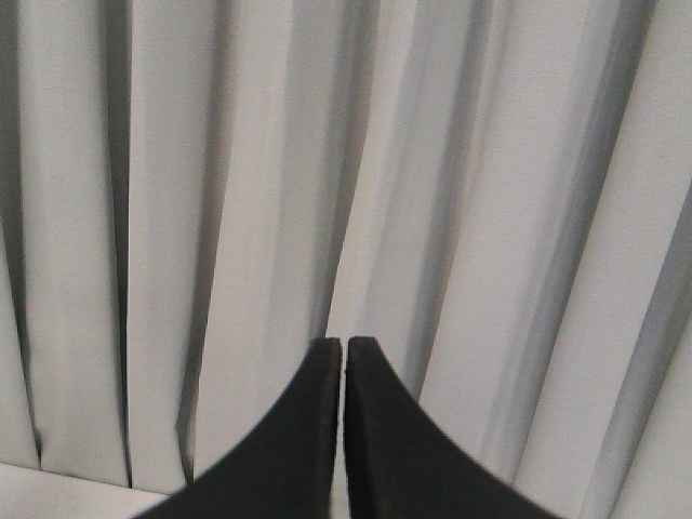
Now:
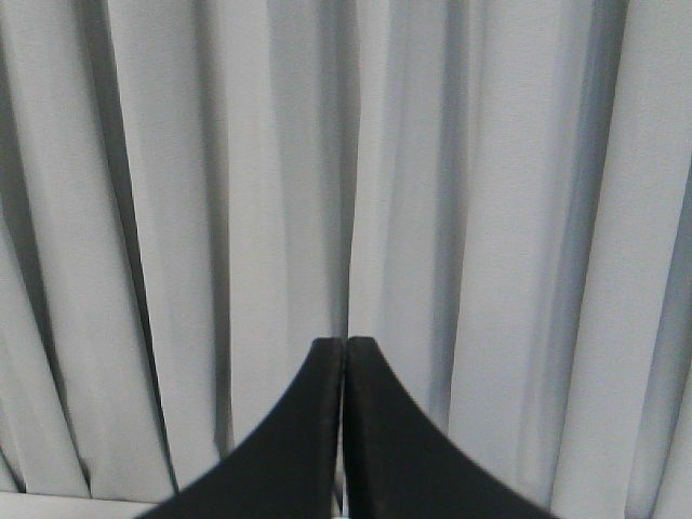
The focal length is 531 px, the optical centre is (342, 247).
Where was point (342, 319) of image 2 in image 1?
[322, 316]
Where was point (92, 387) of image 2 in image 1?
[57, 357]
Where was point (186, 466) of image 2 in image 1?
[143, 448]
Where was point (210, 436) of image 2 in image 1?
[173, 420]
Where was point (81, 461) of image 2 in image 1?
[35, 431]
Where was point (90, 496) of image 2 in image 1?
[39, 468]
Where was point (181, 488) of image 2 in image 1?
[135, 470]
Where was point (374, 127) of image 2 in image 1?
[382, 128]
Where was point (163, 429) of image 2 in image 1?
[125, 408]
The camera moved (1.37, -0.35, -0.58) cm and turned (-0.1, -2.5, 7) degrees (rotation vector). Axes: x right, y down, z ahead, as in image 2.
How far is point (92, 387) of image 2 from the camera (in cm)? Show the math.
Match in image 1: (57, 357)
Lens distortion: small
Corrected for the turn = (57, 357) rotated by (0.1, 2.5, -7) degrees = (101, 385)
Shift in x = 101 - 92 = 9 px, too small to triangulate
Estimated depth ≈ 62.5 cm
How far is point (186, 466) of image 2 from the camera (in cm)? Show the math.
Match in image 1: (143, 448)
Lens distortion: small
Corrected for the turn = (143, 448) rotated by (0.1, 2.5, -7) degrees = (194, 465)
Shift in x = 194 - 186 = 8 px, too small to triangulate
Estimated depth ≈ 65.4 cm
